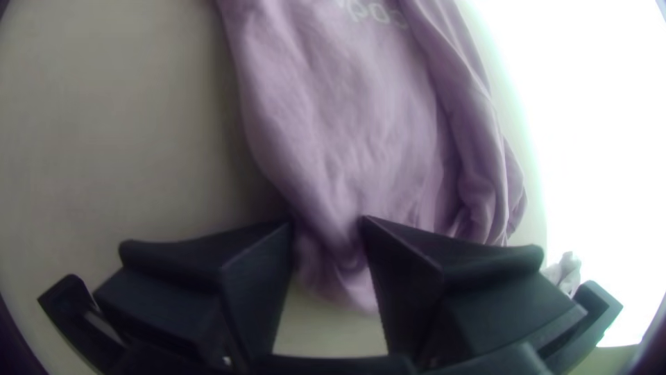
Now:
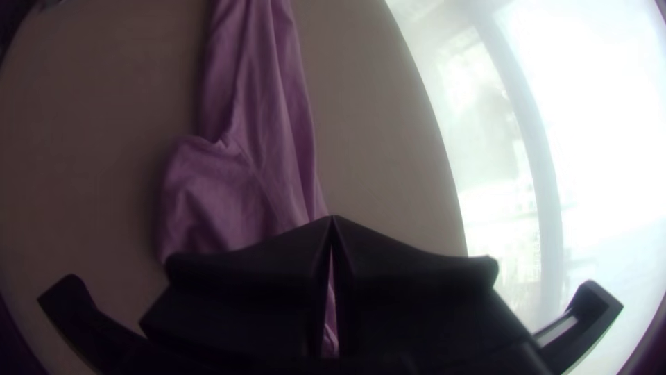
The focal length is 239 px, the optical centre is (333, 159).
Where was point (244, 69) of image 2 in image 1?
out of view
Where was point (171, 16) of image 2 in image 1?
out of view
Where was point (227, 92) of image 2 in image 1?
out of view
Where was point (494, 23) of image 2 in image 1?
out of view
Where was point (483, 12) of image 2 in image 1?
out of view
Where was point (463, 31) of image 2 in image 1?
out of view
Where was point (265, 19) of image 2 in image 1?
out of view
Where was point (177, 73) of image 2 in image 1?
out of view
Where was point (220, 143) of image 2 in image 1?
out of view
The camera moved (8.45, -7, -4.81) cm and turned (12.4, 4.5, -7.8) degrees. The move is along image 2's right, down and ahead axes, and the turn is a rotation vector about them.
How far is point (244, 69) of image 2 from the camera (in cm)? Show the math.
Same point in image 1: out of view, so can't triangulate
Depth by eye ~ 21.2 cm
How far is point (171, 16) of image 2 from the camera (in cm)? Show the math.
Same point in image 1: out of view, so can't triangulate
Depth by eye ~ 19.4 cm
